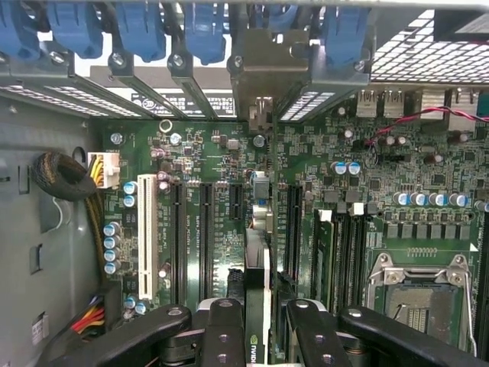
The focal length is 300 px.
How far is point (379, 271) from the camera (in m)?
0.22
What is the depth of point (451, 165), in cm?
21.2
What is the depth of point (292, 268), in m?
0.22
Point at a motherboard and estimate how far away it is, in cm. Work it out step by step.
Location: (374, 225)
Edges: (105, 197), (483, 232)
Size in pixels = √((483 − 105)² + (232 − 197)²) = 380 px
True size ≈ 27.5 cm
Distance from the camera = focal length × true size ÷ size in pixels = 300 × 27.5 ÷ 380 = 21.7 cm
